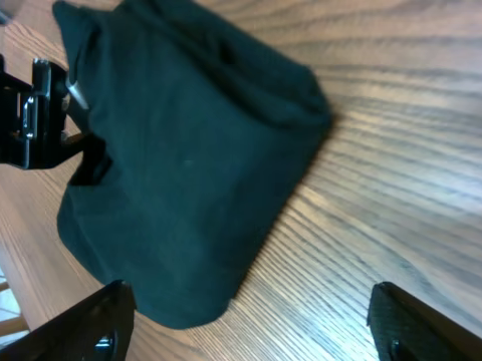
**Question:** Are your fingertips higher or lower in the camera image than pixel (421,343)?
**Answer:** In the camera image, the fingertips appear higher than pixel (421,343).

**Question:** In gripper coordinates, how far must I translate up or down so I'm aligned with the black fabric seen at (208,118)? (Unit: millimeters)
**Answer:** It's 23 millimeters up.

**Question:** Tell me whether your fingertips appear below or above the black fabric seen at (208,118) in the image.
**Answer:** The fingertips appear below the black fabric seen at (208,118) in the image.

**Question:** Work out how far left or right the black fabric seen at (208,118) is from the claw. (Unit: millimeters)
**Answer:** Just about 26 millimeters to the left.

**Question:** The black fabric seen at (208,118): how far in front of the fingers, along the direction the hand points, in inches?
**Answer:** 4.7 inches.

